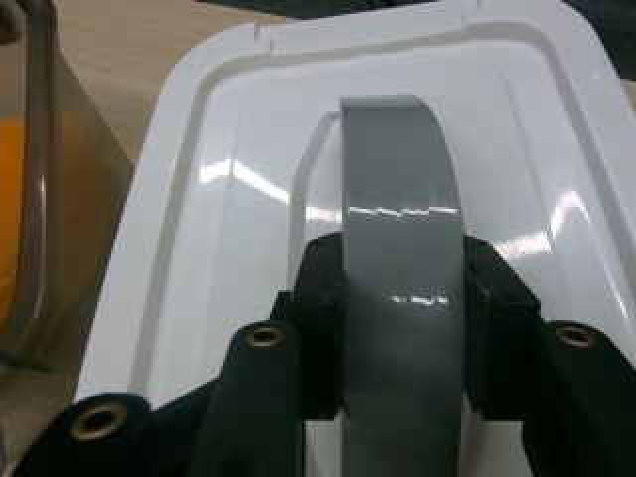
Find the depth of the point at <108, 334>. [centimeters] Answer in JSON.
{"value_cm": 13.5}

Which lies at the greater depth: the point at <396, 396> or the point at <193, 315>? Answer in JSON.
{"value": "point at <193, 315>"}

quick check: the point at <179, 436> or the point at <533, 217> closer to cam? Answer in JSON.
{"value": "point at <179, 436>"}

